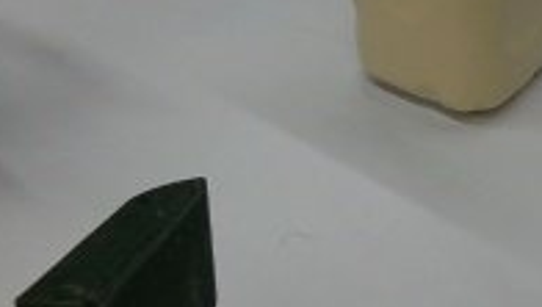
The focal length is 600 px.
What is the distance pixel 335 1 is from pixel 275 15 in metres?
0.039

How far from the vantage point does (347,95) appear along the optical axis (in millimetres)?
293

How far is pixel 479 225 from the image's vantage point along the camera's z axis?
21.4 centimetres

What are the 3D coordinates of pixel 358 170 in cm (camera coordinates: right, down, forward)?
(3.7, 0.7, 25.1)

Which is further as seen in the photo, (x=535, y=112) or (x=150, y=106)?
(x=150, y=106)

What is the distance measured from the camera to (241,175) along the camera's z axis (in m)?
0.262

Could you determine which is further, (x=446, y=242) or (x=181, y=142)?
(x=181, y=142)

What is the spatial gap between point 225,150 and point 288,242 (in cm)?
6.6

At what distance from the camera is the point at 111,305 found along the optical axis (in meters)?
0.069

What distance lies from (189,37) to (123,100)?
0.210ft

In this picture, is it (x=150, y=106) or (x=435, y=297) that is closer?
(x=435, y=297)

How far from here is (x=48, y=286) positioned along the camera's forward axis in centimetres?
7.1

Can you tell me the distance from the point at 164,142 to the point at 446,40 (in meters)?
0.136

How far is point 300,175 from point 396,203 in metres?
0.045

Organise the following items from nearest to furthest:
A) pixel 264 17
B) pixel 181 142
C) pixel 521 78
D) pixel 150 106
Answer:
pixel 521 78 → pixel 181 142 → pixel 150 106 → pixel 264 17

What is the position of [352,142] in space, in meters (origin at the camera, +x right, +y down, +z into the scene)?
(0.037, -0.005, 0.265)

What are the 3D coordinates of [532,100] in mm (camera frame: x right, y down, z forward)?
(121, -25, 264)

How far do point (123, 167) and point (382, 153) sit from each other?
0.115 metres

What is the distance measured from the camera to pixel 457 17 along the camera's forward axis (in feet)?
0.743

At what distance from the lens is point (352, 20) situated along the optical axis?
351mm

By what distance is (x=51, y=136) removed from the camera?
311 mm

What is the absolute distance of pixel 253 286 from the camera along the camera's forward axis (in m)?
0.216

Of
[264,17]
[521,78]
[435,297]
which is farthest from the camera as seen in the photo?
[264,17]
